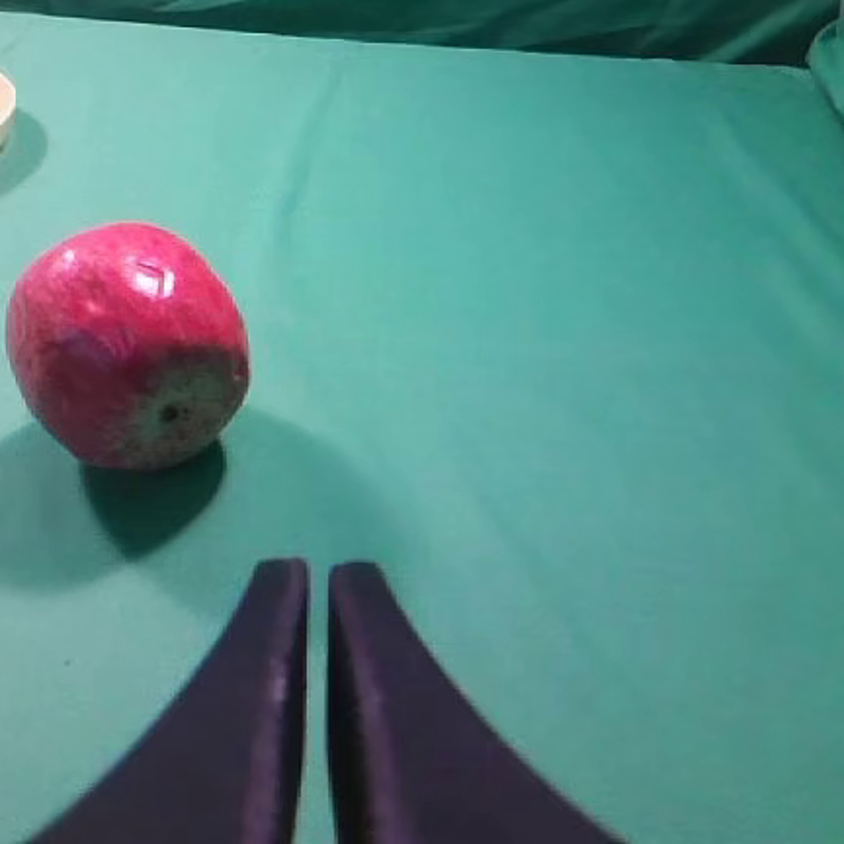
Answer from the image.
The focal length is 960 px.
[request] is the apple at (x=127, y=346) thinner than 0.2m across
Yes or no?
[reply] yes
